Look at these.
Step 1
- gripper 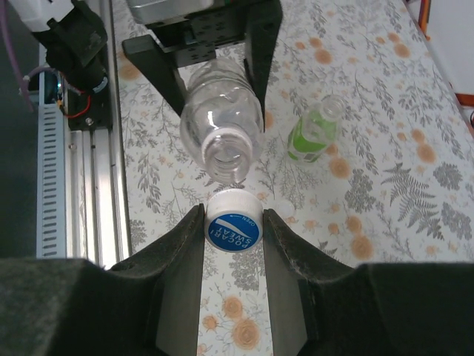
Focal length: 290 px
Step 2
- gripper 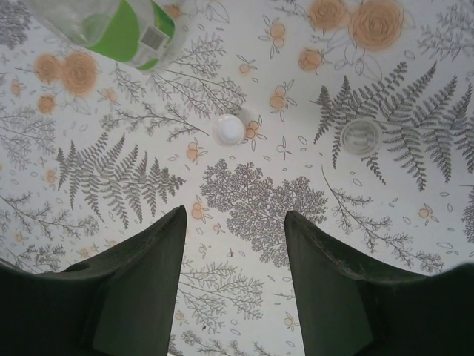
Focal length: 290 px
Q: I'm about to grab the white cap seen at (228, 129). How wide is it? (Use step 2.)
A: Just about 0.030 metres.
